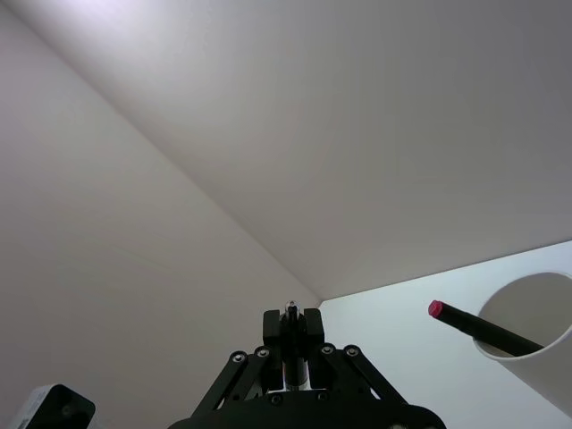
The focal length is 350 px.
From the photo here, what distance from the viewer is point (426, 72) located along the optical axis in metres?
0.41

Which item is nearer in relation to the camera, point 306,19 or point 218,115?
point 306,19

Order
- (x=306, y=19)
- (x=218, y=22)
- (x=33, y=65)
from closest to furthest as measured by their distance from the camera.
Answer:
(x=306, y=19)
(x=218, y=22)
(x=33, y=65)

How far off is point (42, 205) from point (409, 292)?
0.73 m

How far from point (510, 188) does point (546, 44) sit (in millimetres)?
183

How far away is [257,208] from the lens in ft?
2.76

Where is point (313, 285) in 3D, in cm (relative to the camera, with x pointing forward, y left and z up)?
(94.1, -7.9, -18.9)

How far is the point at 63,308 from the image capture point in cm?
66.5

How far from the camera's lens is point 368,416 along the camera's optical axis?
10.3cm

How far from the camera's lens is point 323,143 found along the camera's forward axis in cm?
58.8

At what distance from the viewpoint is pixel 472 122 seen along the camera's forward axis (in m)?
0.42

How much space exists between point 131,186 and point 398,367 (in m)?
0.66

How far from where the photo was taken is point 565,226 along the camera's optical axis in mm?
445

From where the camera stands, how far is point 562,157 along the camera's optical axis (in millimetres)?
391

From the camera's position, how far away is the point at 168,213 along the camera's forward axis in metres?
0.82

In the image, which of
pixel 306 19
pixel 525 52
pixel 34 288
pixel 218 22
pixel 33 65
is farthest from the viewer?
pixel 33 65

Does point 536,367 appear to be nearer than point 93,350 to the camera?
Yes

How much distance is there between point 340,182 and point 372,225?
10.7cm

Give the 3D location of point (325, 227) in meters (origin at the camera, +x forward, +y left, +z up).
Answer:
(0.745, -0.089, -0.027)

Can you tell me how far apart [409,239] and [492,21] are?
376 millimetres

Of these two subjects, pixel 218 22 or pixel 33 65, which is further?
pixel 33 65

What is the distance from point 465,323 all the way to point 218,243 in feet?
2.21

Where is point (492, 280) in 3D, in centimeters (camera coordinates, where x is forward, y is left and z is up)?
(51.4, -30.7, -9.6)
